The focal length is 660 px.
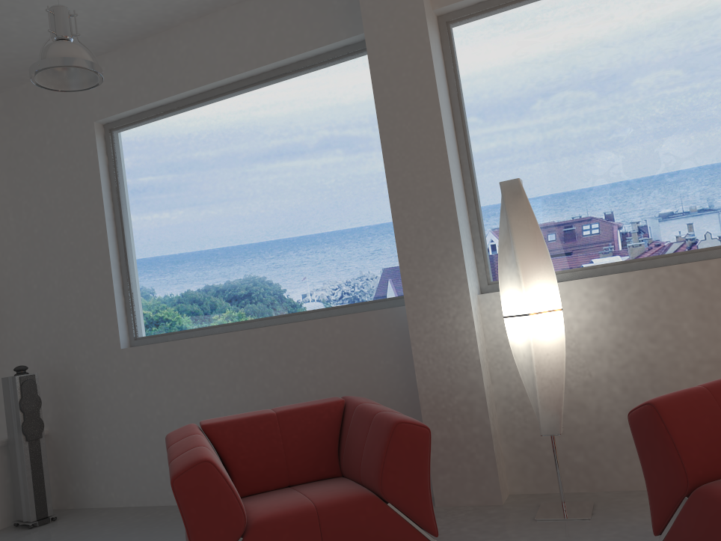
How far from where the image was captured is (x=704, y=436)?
2499 millimetres

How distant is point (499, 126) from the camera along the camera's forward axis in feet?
13.5

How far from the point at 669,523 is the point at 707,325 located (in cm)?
139

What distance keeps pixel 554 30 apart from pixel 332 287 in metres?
2.14

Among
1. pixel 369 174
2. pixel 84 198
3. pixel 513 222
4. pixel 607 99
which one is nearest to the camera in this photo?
pixel 513 222

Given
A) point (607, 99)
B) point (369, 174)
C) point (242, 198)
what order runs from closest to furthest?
point (607, 99) → point (369, 174) → point (242, 198)

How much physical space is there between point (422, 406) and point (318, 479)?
2.72 ft

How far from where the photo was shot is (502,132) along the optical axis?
13.5 ft

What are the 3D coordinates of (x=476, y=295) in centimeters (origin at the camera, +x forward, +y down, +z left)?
(401, 15, -70)

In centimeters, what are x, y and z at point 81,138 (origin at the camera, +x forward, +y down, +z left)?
(527, -105, 222)

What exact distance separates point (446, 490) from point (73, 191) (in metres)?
3.68

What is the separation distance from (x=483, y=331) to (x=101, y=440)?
3140 millimetres

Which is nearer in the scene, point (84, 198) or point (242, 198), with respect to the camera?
point (242, 198)

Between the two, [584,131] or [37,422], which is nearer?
[584,131]

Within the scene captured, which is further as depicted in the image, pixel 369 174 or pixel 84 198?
pixel 84 198

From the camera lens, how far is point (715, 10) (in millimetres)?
3688

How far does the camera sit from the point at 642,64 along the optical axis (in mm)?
3825

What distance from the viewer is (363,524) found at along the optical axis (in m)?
2.84

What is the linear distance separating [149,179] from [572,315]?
3304 mm

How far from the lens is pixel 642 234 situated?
3810 mm

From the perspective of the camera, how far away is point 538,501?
3730 mm

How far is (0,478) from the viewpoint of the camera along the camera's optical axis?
16.3 ft

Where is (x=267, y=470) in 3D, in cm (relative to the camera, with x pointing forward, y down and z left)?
(336, 102, 47)
